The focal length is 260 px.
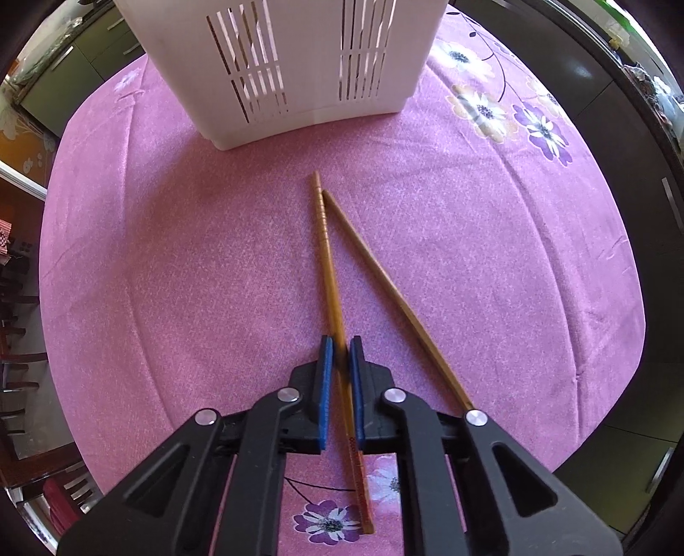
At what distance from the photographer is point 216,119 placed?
113mm

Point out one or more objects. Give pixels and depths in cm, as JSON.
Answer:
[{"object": "pink tablecloth", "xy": [171, 257], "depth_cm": 13.4}, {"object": "white slotted utensil holder", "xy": [290, 64], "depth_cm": 9.1}]

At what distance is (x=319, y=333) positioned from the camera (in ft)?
0.428

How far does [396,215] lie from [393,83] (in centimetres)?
8.1

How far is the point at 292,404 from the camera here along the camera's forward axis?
0.074 metres

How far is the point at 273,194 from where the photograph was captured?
0.459 ft

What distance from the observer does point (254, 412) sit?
0.068 meters

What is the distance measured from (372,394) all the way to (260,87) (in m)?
0.144

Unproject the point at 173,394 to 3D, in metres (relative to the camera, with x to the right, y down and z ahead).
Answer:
(-0.098, 0.067, 0.122)

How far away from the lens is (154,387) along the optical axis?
0.123 metres

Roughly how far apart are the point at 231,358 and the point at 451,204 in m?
0.152

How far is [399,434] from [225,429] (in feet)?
0.170

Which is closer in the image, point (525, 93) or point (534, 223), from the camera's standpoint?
point (534, 223)

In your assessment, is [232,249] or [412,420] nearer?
[412,420]

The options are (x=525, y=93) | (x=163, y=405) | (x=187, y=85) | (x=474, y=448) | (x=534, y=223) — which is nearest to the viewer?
(x=474, y=448)

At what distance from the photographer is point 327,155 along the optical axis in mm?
145

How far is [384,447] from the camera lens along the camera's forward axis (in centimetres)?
6.6

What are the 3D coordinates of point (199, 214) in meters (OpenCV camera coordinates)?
(-0.083, -0.039, 0.138)
